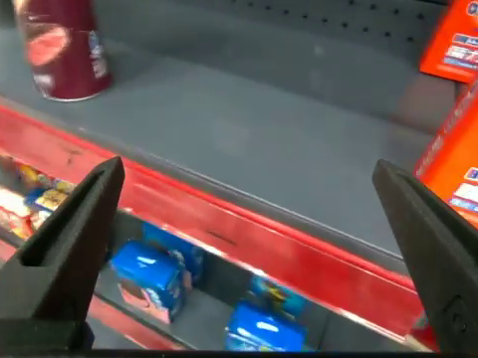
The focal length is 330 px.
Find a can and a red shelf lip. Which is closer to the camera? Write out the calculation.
Can: at (57, 24), depth: about 23.6 cm
Red shelf lip: at (139, 333), depth: about 56.7 cm
Comparison: 23.6 < 56.7
Closer to the camera: can
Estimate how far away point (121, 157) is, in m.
0.24
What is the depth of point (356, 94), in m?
0.31
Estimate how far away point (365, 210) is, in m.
0.21
